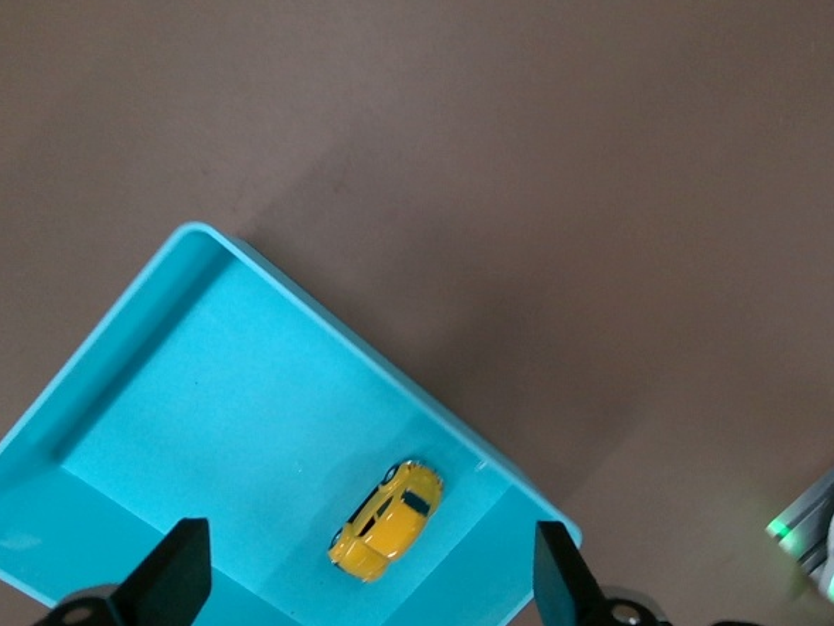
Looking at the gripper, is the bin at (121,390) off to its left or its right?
Left.

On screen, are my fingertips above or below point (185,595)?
The fingertips appear above point (185,595) in the 2D image.

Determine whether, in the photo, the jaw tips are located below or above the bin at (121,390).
The jaw tips appear below the bin at (121,390) in the photo.

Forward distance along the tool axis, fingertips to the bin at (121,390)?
Around 0.228 metres to go.

